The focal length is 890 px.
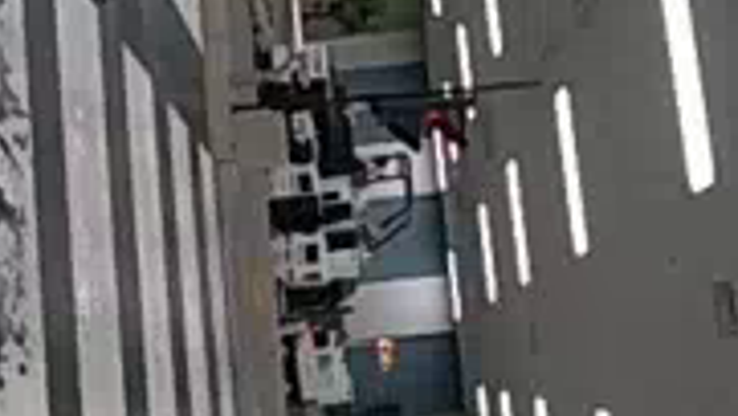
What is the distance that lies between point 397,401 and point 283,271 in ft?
11.987

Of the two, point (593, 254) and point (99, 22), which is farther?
point (593, 254)

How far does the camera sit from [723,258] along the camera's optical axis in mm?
4197

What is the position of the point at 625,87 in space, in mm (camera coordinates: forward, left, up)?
(5443, -1517, 706)

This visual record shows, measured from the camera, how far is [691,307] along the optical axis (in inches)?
182.09

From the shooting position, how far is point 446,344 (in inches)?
479.38

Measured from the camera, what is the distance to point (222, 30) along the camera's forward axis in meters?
7.041

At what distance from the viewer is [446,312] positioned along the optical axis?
12.252 meters

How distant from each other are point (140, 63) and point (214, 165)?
205.8 centimetres

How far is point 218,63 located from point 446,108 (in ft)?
5.888

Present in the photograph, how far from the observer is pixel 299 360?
9348 millimetres

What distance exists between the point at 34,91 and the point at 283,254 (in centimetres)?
649.8

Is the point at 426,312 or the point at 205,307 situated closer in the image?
the point at 205,307

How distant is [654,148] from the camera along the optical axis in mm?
5027

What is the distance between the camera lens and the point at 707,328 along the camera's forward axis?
443.7 cm

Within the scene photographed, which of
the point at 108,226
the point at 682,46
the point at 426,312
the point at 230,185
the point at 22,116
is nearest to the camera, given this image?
the point at 22,116

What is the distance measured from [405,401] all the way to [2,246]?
1009.4cm

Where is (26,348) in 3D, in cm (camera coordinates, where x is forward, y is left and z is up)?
(264.3, 105.7, -43.3)

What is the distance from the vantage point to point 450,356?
1213.1 cm

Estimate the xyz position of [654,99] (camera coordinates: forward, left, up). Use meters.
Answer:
(4.979, -1.542, 0.579)

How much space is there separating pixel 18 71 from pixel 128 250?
4.147 ft

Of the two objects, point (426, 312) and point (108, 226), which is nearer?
point (108, 226)

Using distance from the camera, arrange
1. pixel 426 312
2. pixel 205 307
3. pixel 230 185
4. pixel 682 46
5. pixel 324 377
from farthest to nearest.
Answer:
pixel 426 312
pixel 324 377
pixel 230 185
pixel 205 307
pixel 682 46
